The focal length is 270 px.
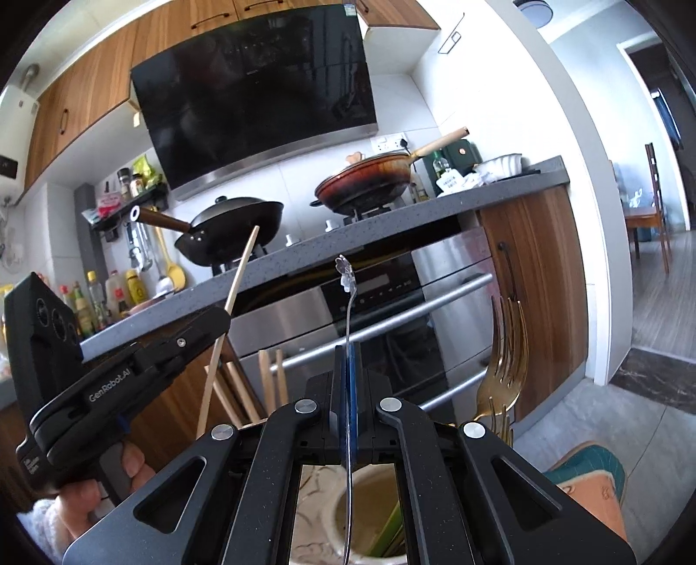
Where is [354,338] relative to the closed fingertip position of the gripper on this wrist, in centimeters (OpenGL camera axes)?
(1.0, -5.4, -33.8)

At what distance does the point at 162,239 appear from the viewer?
0.880 m

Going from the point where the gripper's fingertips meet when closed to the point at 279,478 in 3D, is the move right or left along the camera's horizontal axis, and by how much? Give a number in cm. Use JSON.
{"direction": "left", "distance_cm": 1.8}

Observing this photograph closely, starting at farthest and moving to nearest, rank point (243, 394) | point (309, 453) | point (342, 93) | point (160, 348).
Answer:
point (342, 93)
point (243, 394)
point (160, 348)
point (309, 453)

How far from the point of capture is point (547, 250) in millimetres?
602

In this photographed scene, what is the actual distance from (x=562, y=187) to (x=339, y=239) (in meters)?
0.748

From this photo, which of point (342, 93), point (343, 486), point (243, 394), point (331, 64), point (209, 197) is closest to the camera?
point (343, 486)

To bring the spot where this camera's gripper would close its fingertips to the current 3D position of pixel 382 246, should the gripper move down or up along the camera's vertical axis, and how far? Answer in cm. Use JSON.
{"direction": "up", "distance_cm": 12.9}

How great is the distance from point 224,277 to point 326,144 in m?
0.806

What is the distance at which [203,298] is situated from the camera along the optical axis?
428 millimetres

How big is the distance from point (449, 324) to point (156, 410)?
0.690 meters

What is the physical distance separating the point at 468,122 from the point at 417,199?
0.476 meters

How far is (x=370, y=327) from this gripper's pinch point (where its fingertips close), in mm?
351

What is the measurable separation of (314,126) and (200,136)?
44.9 centimetres

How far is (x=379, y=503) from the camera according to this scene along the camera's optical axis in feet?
0.430

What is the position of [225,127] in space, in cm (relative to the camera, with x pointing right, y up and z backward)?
(-45.6, 59.5, -79.4)

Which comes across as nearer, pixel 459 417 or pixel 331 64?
pixel 459 417

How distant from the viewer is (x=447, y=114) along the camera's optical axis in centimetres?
98.8

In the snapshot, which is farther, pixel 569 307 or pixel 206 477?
pixel 569 307

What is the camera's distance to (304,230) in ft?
3.388

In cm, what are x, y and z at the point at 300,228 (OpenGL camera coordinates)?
(-18.8, 23.0, -103.0)

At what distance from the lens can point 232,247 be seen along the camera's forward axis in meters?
0.678

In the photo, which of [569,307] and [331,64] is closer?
[569,307]

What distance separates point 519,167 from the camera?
694 mm

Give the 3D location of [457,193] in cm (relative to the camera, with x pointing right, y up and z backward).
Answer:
(22.8, 19.6, -50.3)

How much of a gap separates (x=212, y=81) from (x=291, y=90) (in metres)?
0.303

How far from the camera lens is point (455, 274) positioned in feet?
1.784
